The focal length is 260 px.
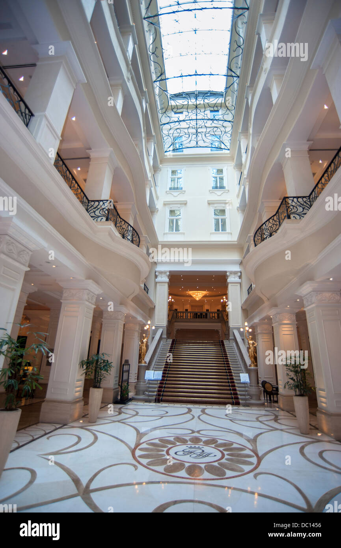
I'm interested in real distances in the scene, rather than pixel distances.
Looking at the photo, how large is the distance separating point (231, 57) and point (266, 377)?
50.0 ft

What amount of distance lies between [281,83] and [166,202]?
1116 cm

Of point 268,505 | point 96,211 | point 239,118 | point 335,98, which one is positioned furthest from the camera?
point 239,118

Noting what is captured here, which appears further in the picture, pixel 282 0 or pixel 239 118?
pixel 239 118

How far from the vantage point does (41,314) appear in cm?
1309

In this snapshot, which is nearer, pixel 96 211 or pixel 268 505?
pixel 268 505

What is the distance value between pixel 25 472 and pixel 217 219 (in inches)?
647

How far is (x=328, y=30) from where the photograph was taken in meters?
4.34

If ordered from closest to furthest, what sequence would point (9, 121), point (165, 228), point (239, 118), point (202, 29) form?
point (9, 121), point (202, 29), point (239, 118), point (165, 228)

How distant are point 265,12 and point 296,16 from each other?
8.16ft

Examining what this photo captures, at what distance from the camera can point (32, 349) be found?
3.86m

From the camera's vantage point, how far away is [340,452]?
4.70 m

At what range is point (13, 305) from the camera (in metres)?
4.16

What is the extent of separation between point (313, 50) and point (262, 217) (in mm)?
5205

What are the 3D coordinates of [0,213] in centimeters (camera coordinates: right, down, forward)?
(-239, -85, 371)

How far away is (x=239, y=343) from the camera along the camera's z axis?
1274 centimetres

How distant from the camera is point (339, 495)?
3.09m

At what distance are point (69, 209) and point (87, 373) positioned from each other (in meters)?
4.23

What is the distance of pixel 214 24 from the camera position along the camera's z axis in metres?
11.8

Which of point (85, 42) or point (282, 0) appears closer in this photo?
point (85, 42)

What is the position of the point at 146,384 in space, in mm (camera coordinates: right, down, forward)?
(-947, 4369, 10422)

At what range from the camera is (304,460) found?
13.9ft

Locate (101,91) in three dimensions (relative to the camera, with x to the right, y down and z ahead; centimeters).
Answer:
(-176, -463, 670)
